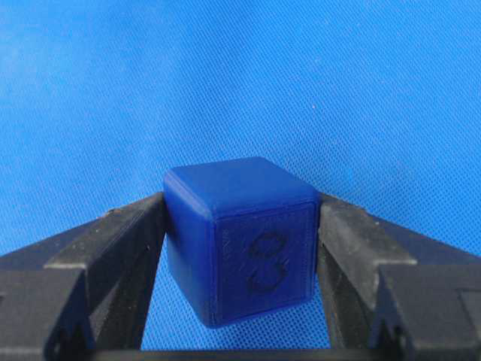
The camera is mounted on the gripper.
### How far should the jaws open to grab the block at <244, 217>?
~1.8 in

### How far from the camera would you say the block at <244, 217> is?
~4.9 in

